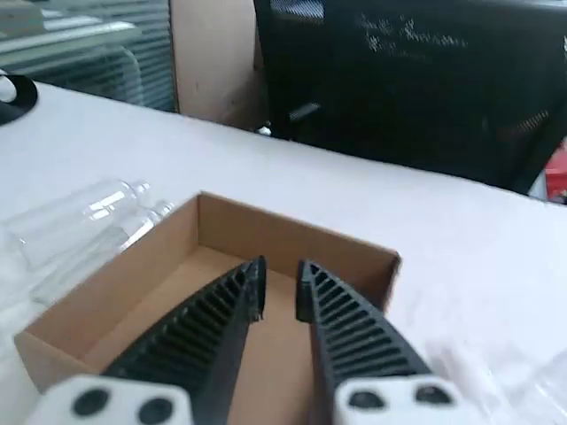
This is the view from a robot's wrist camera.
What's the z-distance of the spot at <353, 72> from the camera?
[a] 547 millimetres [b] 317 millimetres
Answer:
[a]
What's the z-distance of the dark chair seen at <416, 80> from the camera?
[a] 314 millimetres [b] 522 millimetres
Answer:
[b]
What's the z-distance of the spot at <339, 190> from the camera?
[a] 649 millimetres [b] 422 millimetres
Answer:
[b]
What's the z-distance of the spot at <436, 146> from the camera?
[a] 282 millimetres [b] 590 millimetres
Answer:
[b]
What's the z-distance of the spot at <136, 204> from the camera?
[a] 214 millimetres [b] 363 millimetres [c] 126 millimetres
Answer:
[b]
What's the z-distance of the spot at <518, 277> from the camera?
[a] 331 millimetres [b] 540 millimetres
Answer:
[a]
